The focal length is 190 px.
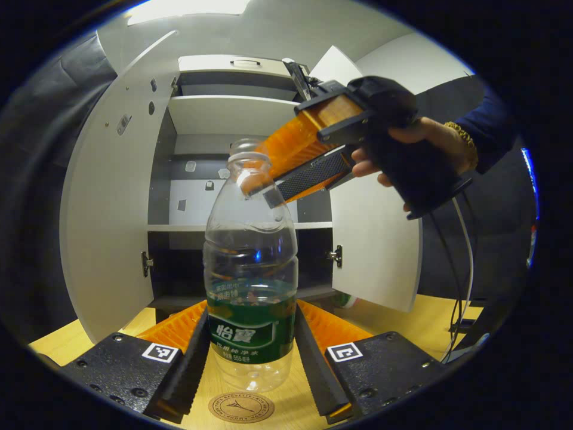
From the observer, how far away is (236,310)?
9.3cm

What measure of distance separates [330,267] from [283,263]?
1.386 feet

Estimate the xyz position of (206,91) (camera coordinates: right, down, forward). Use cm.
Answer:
(-28.3, -55.3, 54.8)

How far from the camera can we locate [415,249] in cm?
26.5

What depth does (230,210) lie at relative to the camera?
110mm

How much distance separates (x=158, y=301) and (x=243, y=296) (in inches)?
15.34

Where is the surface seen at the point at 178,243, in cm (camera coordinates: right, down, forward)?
(-34.6, 10.5, 53.7)

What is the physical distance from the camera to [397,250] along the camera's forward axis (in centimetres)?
30.2

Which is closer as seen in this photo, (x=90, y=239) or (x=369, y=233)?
(x=90, y=239)

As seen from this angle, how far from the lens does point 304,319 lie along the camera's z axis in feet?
0.356

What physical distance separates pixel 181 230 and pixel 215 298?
11.57 inches

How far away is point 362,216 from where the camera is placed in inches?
15.51

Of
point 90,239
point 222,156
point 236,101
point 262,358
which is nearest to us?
point 262,358

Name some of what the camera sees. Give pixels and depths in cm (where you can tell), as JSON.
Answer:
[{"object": "wooden table", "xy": [427, 316]}, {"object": "cabinet", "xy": [190, 197], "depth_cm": 59.6}, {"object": "coaster", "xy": [241, 408]}, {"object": "bottle", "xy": [251, 280], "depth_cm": 10.0}]

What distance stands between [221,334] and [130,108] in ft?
1.310

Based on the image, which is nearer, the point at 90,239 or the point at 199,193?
the point at 90,239

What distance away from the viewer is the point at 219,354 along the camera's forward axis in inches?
3.63

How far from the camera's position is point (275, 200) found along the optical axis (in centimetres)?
12.0
